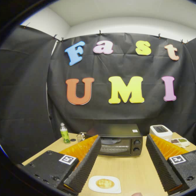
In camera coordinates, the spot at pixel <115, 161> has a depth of 43.2 cm.
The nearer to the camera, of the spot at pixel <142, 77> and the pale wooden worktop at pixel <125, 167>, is the pale wooden worktop at pixel <125, 167>.
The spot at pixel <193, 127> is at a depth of 63.9 cm.
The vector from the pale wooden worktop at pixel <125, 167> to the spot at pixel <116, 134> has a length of 22.6 cm.
